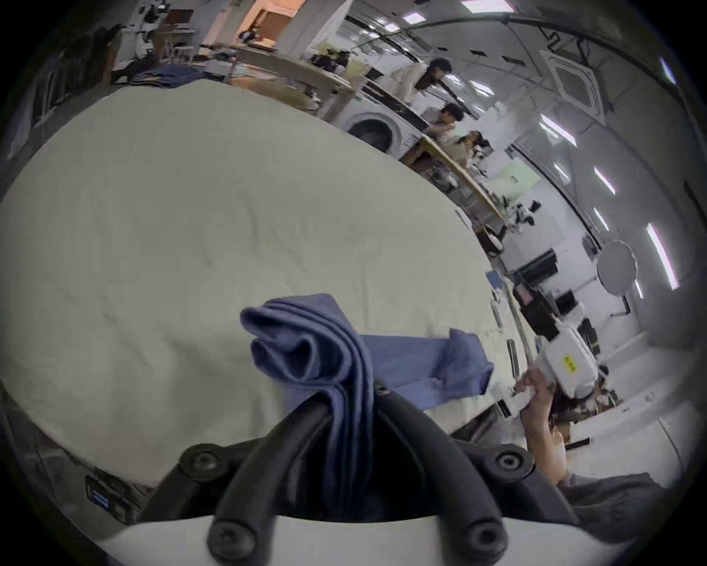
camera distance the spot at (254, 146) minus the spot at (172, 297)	0.203 m
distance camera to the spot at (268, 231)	0.303 m
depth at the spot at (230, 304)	0.221 m
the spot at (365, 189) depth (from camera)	0.562 m
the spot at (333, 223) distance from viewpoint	0.401 m
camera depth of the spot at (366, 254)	0.413 m
